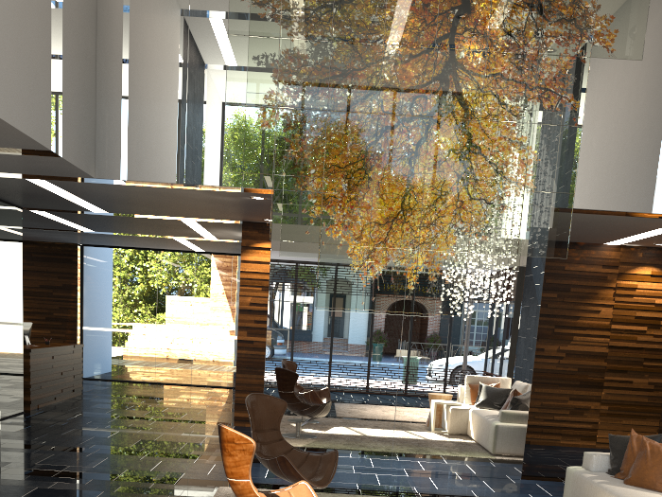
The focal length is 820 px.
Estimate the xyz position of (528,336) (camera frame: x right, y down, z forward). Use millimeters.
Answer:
(2048, 896, 8597)

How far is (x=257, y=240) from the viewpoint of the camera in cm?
1159

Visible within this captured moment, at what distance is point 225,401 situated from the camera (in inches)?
574

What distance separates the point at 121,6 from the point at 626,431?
8278 millimetres

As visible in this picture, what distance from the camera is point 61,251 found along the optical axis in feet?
57.1

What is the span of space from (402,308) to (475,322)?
4.13 ft

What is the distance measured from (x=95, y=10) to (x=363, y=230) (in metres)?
3.44

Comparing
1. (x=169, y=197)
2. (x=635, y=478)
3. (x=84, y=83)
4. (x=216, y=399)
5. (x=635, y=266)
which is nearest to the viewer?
(x=635, y=478)

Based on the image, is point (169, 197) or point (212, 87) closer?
point (212, 87)

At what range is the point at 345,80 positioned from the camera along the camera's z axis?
7.85m

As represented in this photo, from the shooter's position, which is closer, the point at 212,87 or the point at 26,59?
the point at 26,59

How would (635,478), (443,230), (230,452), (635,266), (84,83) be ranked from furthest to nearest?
(635,266)
(84,83)
(443,230)
(635,478)
(230,452)

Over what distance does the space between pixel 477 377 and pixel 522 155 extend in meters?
2.23

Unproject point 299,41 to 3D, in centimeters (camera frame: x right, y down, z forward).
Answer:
(-28, -172, 787)

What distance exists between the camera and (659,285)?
11.6m

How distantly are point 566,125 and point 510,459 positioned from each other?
3.28 meters

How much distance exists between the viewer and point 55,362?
12.8 m

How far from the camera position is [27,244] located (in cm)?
1741

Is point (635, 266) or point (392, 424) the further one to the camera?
point (635, 266)

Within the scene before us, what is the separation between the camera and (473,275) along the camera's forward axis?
865 cm

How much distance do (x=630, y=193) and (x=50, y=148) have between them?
5.55 meters

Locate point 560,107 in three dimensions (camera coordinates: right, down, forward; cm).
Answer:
(201, -118, 786)

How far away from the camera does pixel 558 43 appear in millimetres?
7896
